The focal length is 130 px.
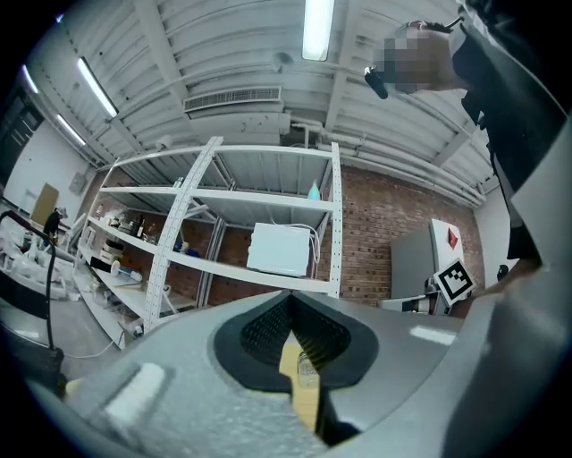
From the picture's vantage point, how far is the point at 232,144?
1635 millimetres

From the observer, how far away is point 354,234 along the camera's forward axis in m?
1.349

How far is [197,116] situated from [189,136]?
2.678 feet

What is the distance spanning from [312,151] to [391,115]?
4.625 ft

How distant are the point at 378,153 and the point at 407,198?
791 mm

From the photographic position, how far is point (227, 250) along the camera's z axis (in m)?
1.253

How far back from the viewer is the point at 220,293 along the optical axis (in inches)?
43.60

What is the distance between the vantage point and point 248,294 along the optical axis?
1117mm

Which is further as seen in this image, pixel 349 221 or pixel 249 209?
pixel 349 221

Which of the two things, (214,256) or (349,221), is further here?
(349,221)

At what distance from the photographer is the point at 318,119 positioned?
146.9 centimetres

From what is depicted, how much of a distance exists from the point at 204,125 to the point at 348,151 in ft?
6.085

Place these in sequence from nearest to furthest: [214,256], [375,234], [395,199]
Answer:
[214,256] → [375,234] → [395,199]

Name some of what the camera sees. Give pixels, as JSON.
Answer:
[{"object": "bottle", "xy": [307, 368]}]

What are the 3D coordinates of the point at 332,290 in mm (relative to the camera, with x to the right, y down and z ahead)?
(206, 309, 560)

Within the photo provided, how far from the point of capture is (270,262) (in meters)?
0.629

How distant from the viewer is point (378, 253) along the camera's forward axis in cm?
127.4

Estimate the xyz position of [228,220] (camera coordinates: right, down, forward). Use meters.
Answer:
(-0.574, -0.024, 1.234)
